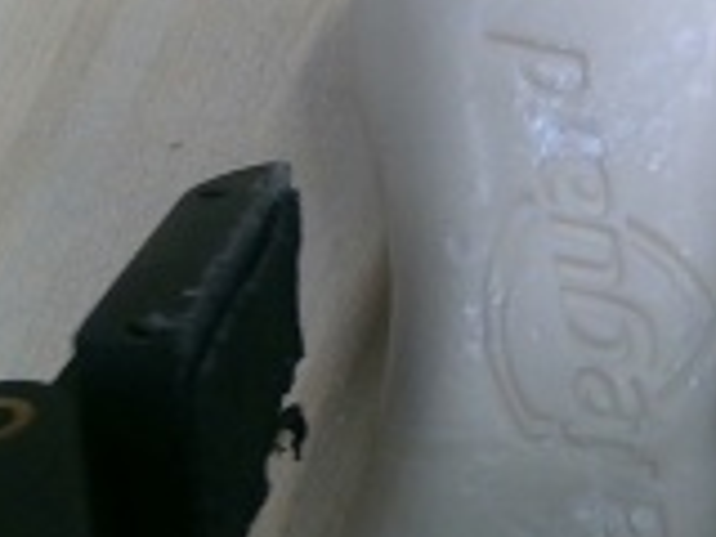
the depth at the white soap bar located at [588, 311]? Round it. 0.09 metres
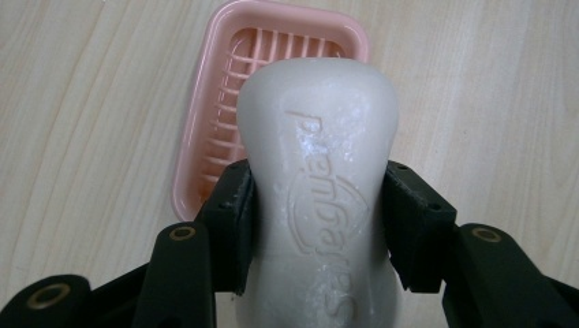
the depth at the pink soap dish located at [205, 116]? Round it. 0.15 metres
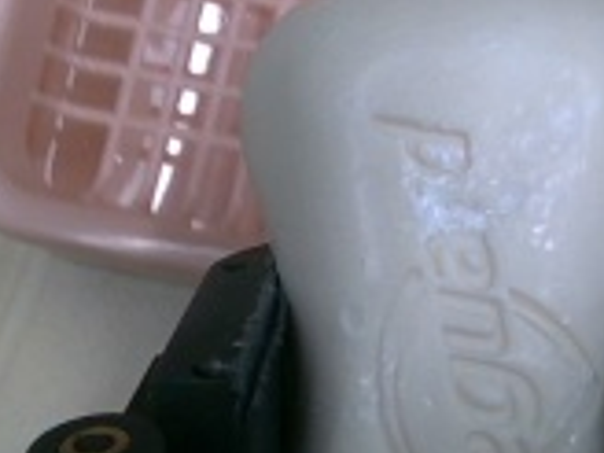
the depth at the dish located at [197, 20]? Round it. 0.16 metres
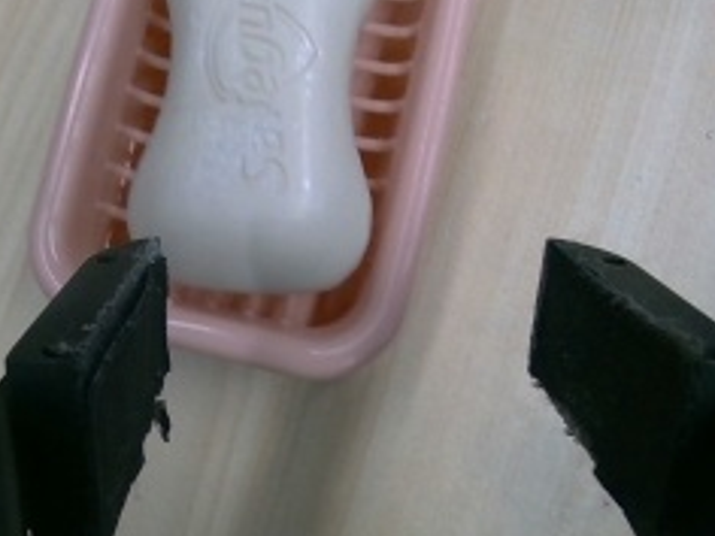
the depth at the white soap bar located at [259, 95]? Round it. 0.13 metres
